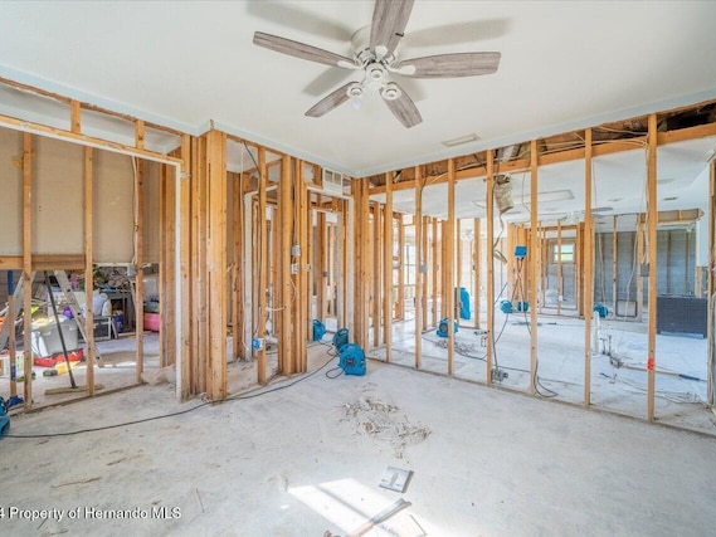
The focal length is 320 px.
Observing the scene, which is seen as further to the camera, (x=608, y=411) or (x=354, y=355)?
(x=354, y=355)

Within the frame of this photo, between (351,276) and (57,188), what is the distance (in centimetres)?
358

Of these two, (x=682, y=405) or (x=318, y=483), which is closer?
(x=318, y=483)

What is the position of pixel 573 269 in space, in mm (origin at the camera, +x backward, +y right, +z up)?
(-10356, 6904, -45)

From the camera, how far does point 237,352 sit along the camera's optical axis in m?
4.88

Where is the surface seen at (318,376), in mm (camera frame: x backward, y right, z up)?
(-4211, -505, -1404)

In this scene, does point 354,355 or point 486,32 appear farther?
point 354,355

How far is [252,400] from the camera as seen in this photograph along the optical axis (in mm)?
3448

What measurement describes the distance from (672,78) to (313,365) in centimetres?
480

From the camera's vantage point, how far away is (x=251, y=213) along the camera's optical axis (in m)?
4.57

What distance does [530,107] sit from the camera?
307cm

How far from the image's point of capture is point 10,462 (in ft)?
7.86

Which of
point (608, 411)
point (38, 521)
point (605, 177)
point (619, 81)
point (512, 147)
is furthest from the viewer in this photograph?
point (605, 177)

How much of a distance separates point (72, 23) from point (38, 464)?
3.01m

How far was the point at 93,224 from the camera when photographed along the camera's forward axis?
362cm

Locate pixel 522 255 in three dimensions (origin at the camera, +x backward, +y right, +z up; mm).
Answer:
(-4027, 2054, 155)

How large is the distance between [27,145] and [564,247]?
12.5 metres

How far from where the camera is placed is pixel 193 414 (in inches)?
124

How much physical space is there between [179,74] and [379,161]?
270cm

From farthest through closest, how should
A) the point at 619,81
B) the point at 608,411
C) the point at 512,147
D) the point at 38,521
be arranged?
1. the point at 512,147
2. the point at 608,411
3. the point at 619,81
4. the point at 38,521

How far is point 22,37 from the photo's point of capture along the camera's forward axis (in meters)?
2.17

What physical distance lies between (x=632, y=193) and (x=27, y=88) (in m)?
8.18

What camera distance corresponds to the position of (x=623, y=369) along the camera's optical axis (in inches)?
175
